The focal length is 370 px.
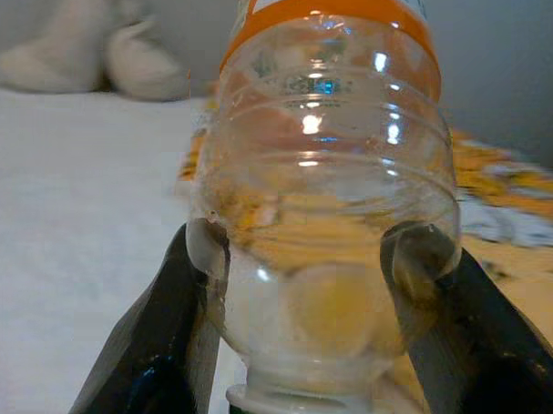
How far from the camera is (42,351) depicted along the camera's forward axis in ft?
0.849

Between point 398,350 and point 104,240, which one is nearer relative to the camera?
point 398,350

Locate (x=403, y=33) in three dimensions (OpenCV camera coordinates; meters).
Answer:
(0.030, -0.041, 0.087)

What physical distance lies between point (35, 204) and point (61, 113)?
44.7cm

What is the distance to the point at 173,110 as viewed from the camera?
86.9cm

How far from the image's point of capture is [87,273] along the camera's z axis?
0.335 m

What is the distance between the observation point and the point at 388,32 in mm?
84

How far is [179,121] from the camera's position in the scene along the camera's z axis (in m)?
0.808

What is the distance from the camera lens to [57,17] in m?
0.955

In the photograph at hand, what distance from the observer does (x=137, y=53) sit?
3.102 ft

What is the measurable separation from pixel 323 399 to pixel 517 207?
1.881 ft

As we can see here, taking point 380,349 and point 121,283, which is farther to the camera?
point 121,283

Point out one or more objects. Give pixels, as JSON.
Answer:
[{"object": "inverted plastic bottle", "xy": [328, 175]}]

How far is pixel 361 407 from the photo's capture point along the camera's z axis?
0.074 meters

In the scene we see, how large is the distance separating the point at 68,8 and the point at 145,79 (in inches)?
9.92

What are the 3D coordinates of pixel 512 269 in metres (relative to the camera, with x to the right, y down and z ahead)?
(0.229, 0.061, 0.352)

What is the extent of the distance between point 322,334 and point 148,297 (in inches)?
1.40

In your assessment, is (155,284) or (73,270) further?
(73,270)
